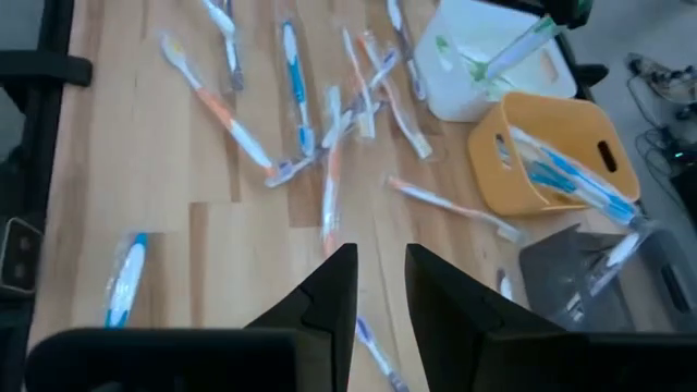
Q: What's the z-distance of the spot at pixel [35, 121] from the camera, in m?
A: About 0.282m.
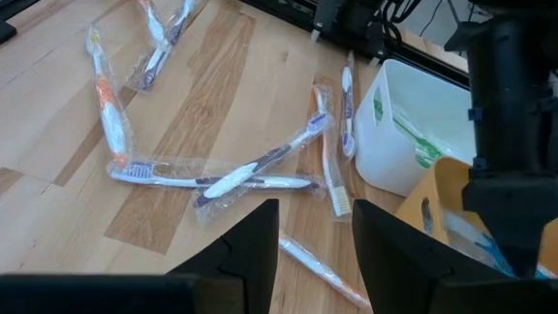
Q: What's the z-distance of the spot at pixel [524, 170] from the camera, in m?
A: About 0.207m.
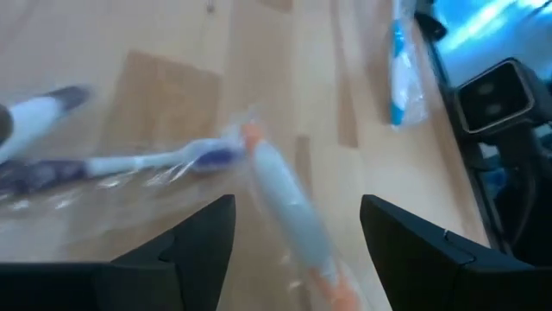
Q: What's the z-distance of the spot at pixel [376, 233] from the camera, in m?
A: About 0.092m.
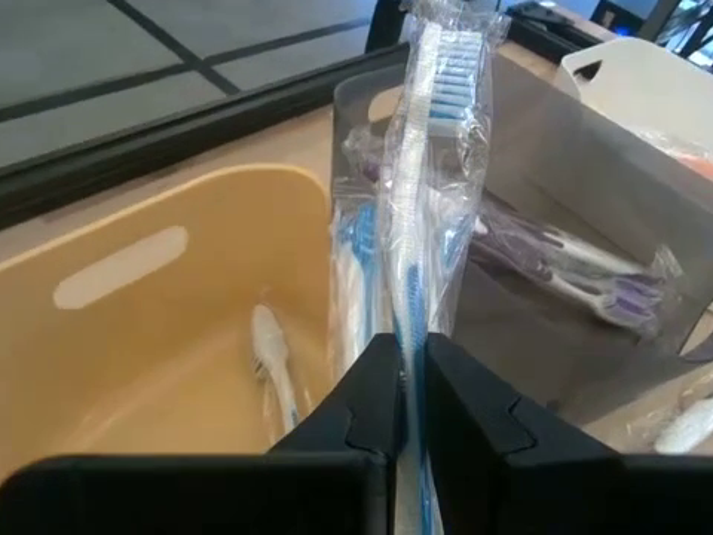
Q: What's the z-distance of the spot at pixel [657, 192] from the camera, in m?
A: About 0.254m.
